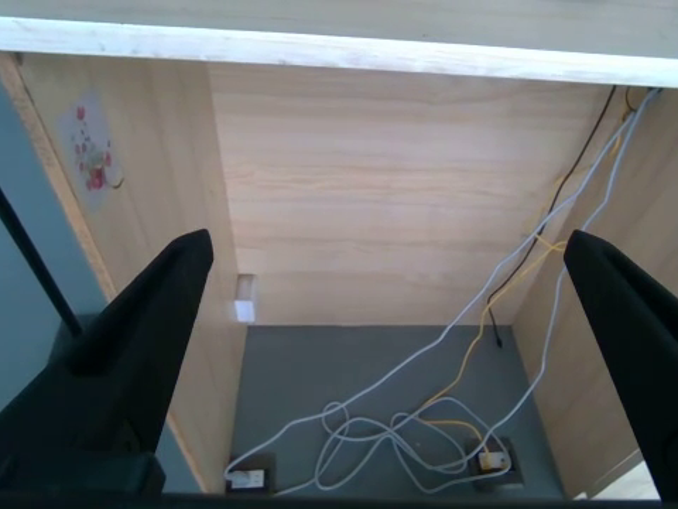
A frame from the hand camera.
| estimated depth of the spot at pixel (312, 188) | 96 centimeters |
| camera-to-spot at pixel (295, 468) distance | 105 centimeters |
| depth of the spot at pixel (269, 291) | 118 centimeters |
